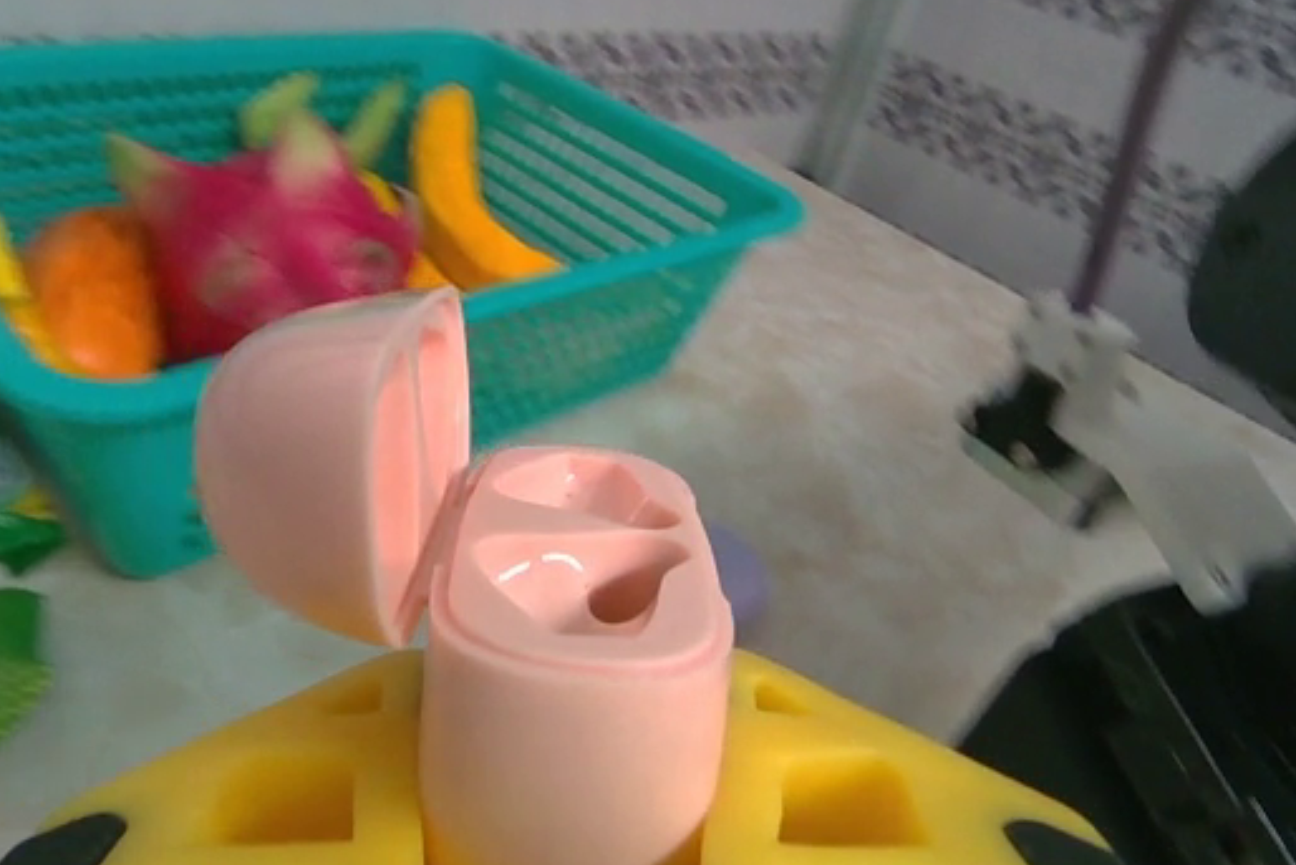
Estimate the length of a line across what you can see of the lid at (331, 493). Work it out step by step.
True span: about 2.3 cm
Endpoints: (331, 306), (331, 629)
Apparent span = 629 - 306 = 323 px
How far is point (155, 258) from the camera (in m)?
0.390
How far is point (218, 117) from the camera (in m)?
0.494
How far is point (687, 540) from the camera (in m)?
0.077
